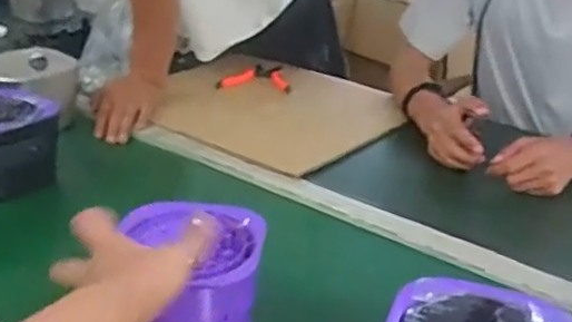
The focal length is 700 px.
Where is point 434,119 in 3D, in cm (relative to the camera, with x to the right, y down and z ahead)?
(21.4, -5.9, 101.3)

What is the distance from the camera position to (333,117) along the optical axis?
3.803 ft

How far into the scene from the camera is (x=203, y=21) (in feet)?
4.129

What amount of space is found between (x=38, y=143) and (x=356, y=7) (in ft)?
5.863

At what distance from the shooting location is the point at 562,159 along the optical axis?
91.6 cm

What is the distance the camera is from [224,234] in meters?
0.669

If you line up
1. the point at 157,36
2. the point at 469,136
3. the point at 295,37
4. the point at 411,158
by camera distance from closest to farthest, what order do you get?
the point at 469,136 → the point at 411,158 → the point at 157,36 → the point at 295,37

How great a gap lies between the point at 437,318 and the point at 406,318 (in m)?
0.024

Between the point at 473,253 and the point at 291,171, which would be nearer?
the point at 473,253

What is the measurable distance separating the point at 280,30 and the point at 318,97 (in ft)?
0.661

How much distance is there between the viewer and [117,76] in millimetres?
1242

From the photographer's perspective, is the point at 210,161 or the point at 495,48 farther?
the point at 495,48

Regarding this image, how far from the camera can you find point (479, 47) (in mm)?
1254

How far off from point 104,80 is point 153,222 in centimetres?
61.1

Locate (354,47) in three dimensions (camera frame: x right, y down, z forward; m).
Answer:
(0.252, -0.419, 2.584)

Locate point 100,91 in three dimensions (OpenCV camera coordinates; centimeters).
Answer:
(-32.0, -11.9, 120.3)

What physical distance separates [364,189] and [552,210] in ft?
0.870

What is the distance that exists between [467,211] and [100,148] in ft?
1.807

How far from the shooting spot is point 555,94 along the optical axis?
1.184 meters

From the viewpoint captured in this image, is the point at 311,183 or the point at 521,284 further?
the point at 311,183

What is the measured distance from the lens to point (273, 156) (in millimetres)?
1030

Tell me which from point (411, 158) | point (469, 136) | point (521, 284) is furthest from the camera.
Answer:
point (411, 158)

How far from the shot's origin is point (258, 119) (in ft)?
3.755
